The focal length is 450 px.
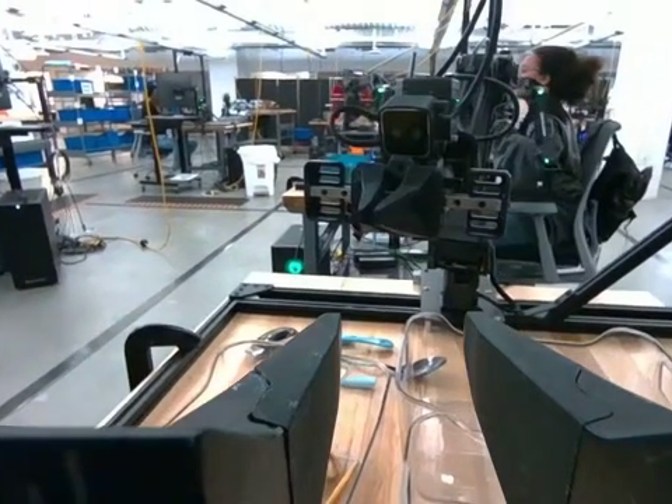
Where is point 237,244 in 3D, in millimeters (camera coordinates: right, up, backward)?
(-822, 63, -3877)

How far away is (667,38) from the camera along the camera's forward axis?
4.213m

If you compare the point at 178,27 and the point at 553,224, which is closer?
the point at 553,224

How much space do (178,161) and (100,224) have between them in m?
1.404

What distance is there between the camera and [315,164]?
0.421 metres

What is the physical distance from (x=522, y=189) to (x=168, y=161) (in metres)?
4.939

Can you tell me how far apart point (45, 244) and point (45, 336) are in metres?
0.905

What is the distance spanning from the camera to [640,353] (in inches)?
23.80

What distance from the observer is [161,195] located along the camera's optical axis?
5.408 meters

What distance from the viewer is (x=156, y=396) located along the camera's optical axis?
21.16 inches

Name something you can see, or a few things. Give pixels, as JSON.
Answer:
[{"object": "person", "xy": [552, 97]}]

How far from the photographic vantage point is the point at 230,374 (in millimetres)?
587

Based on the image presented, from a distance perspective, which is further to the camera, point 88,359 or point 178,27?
point 178,27

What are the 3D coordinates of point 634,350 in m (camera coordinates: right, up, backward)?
(0.426, -0.141, -0.613)

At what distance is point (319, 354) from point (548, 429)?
0.039 meters

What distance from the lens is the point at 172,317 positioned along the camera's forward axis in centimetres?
265.5

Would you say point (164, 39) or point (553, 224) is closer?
point (553, 224)

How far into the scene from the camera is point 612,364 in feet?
1.906
